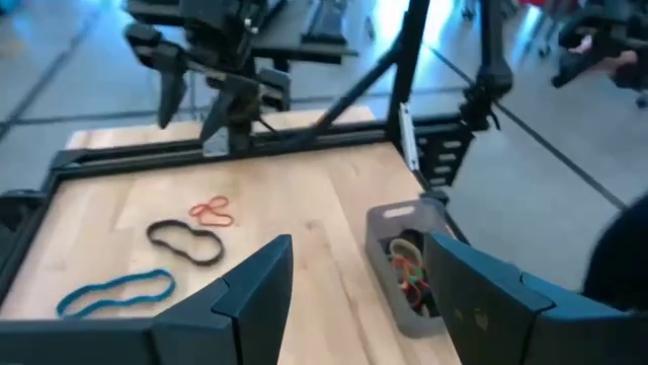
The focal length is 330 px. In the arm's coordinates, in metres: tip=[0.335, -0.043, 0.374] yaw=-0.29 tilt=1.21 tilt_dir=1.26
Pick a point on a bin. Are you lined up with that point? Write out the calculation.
Bin: at (405, 266)
Spot straight below the gripper: below the picture
Error right in the picture ≈ 0.128 m
Error up in the picture ≈ 0.234 m
Picture right, in the arm's axes = (cos(yaw), sin(yaw)) = (cos(-0.29), sin(-0.29)) = (0.958, -0.286)
Picture up, in the arm's axes = (-sin(yaw), cos(yaw)) = (0.286, 0.958)
Move = error right × picture right + error up × picture up = 0.128 × (0.958, -0.286) + 0.234 × (0.286, 0.958) = (0.190, 0.188) m
Goal = tip + move = (0.335, -0.043) + (0.190, 0.188) = (0.525, 0.145) m
Length of the move = √(0.190² + 0.188²) = 0.267 m
Lined up (within 0.02 m)? 0.267 ≥ 0.02, so no
